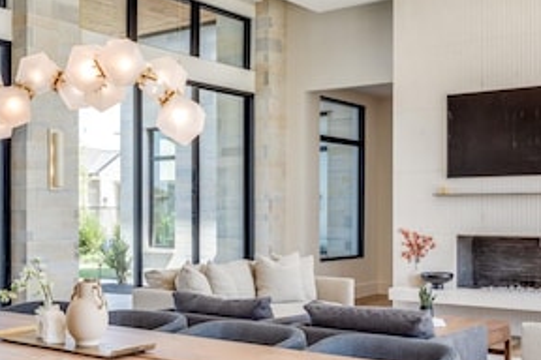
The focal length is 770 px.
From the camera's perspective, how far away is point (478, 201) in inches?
339

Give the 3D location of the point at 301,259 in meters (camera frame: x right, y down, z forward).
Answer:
(0.29, 0.80, 7.78)

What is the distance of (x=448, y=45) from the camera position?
887cm

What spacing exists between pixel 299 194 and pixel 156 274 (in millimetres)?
4098

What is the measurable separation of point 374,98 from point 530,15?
3.90 metres

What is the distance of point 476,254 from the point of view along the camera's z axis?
872cm

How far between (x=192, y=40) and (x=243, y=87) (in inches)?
39.3

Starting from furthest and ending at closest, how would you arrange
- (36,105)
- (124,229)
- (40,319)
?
(124,229)
(36,105)
(40,319)

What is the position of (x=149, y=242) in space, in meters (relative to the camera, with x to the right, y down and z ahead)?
(-1.36, 0.71, 8.59)

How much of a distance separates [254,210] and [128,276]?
91.6 inches

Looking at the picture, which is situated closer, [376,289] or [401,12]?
[401,12]

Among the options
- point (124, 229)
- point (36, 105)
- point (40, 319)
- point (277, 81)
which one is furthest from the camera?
point (277, 81)

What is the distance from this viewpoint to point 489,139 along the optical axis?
27.9ft

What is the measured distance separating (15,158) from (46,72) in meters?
3.04

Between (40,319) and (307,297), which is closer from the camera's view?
(40,319)

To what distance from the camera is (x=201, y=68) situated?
9.26 metres

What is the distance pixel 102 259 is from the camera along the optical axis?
7940mm

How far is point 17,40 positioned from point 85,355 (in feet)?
15.0

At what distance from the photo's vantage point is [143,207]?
27.9 feet

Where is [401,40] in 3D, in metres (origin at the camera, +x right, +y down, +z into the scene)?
(1.45, -1.58, 9.13)

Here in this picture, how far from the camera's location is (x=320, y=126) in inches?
431

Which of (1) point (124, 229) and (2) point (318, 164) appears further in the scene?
(2) point (318, 164)

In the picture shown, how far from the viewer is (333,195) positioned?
11.4m
